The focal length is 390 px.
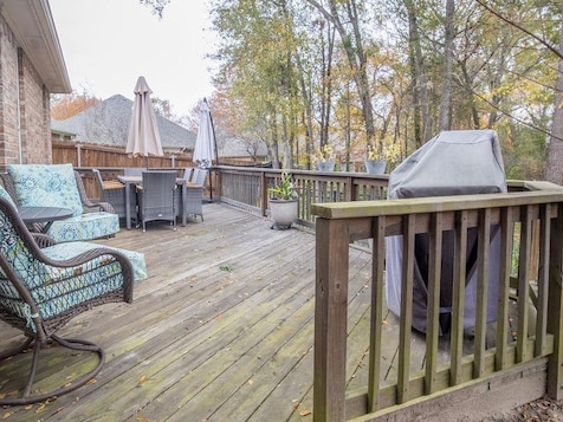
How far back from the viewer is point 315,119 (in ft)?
48.0

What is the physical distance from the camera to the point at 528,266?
2101 mm

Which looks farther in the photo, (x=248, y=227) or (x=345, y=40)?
(x=345, y=40)

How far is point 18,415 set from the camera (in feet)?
5.35

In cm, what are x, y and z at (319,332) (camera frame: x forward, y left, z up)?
(149, -14, -46)

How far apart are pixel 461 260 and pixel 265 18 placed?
39.3 feet

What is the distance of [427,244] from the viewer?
244 centimetres

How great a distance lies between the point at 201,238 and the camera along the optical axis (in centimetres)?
554

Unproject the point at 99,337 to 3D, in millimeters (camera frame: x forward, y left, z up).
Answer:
(2397, 1140, -793)

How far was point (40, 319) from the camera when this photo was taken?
1.71 metres

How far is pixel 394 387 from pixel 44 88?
878 cm

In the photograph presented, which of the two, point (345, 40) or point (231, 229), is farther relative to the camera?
point (345, 40)

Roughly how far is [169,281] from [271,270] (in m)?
1.03

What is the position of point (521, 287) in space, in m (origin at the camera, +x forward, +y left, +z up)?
(2.12, -1.23, -0.39)

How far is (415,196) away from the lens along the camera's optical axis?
2.29 metres

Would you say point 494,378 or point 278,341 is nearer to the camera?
point 494,378

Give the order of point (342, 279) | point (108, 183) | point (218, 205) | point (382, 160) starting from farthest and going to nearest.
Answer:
1. point (218, 205)
2. point (108, 183)
3. point (382, 160)
4. point (342, 279)

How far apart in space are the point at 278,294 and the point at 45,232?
2160 mm

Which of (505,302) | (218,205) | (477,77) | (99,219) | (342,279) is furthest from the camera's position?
(477,77)

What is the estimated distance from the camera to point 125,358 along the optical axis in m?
2.14

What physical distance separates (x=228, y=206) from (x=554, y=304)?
748 cm

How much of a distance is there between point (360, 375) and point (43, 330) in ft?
5.12

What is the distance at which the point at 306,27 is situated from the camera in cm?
1247
